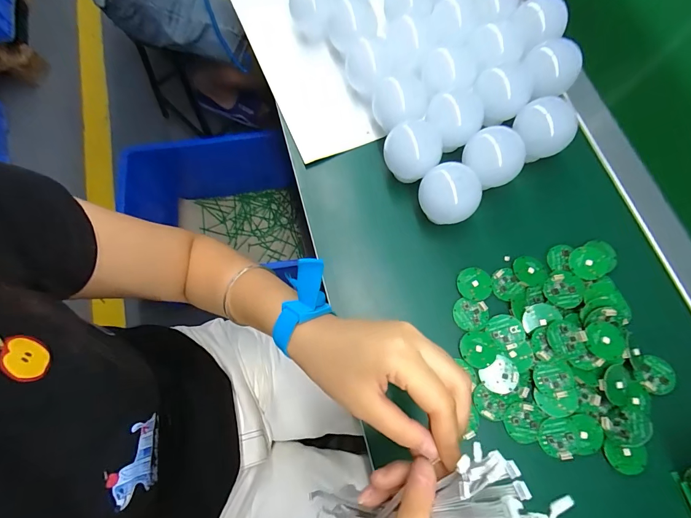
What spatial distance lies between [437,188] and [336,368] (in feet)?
0.674

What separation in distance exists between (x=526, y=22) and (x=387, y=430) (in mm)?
459

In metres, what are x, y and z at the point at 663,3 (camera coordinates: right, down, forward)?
(0.653, -0.524, 0.701)

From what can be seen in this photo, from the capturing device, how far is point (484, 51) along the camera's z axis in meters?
0.382

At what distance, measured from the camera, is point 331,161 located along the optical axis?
41.3cm

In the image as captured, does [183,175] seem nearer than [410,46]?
No

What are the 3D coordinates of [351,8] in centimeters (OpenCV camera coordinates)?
(0.7, -29.0, 39.4)

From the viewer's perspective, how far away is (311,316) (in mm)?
253

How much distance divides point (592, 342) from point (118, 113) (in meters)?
1.577

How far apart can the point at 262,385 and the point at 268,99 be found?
0.861 meters

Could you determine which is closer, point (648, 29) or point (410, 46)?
point (410, 46)

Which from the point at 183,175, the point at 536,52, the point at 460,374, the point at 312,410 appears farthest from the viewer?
the point at 183,175

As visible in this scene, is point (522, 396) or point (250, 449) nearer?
point (522, 396)

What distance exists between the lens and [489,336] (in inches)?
13.36

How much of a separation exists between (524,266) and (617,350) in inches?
4.26

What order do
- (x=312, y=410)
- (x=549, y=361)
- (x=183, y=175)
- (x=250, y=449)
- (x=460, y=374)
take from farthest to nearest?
(x=183, y=175), (x=312, y=410), (x=250, y=449), (x=549, y=361), (x=460, y=374)

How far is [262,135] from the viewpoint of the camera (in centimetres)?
94.3

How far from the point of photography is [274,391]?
48.7 cm

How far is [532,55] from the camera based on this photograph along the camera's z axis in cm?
38.1

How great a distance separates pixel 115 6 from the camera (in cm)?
71.0

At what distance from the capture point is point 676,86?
2.362ft

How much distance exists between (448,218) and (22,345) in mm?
335

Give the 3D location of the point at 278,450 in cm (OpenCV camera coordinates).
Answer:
(-10.1, 28.8, 51.4)
